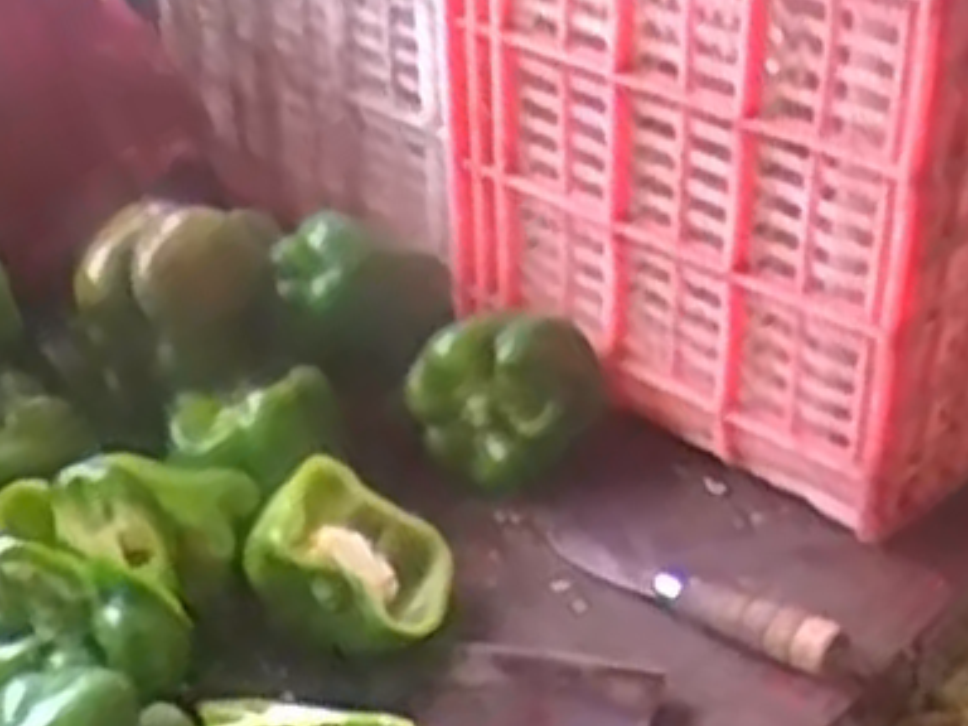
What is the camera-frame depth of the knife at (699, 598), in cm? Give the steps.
Edge pixels: (555, 552), (847, 651)
Actual size across the line of sight ≈ 14.3 cm
Size in the image = sqrt((847 - 555)^2 + (651 - 552)^2) = 308 px
Focal length ≈ 1750 px
Distance = focal length * actual size / size in the image = 1750 * 14.3 / 308 = 81.2 cm
